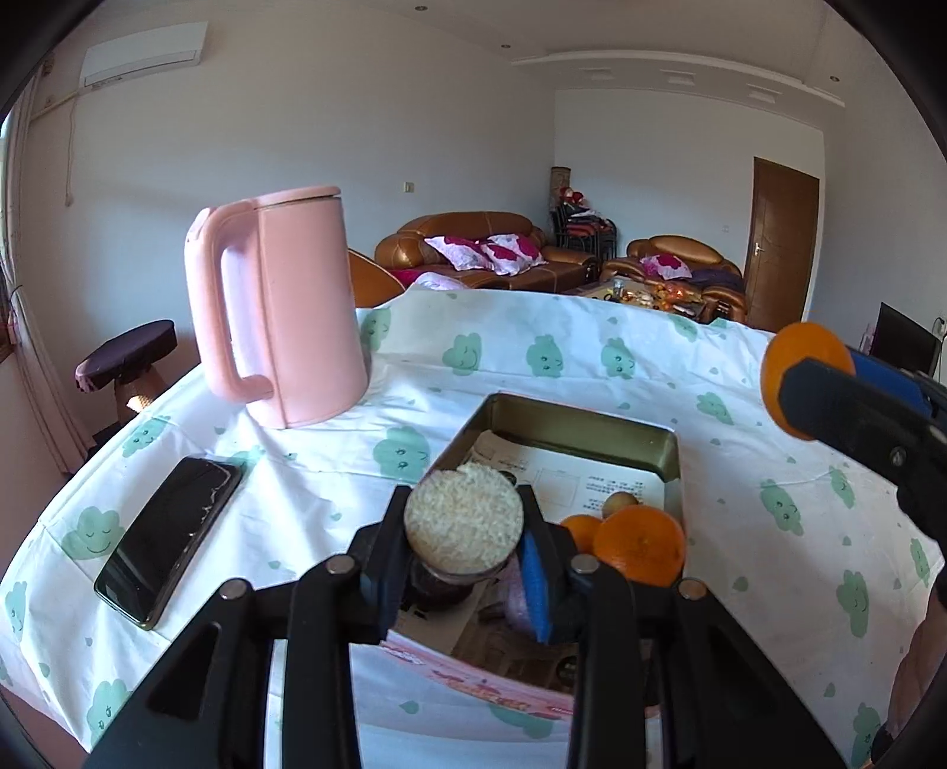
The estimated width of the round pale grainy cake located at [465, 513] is 1.3 inches.
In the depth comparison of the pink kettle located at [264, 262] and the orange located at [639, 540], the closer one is the orange.
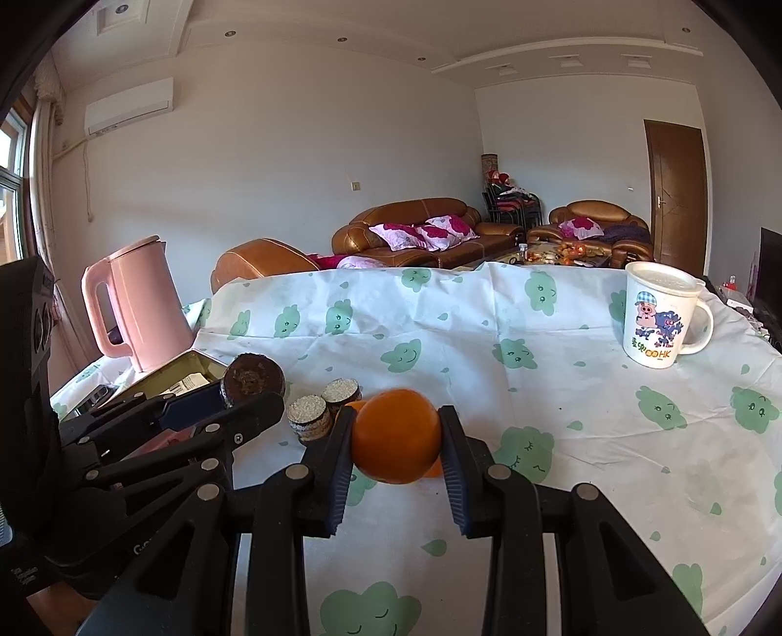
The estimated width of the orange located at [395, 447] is 1.2 inches.
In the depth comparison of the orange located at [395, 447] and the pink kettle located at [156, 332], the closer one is the orange.
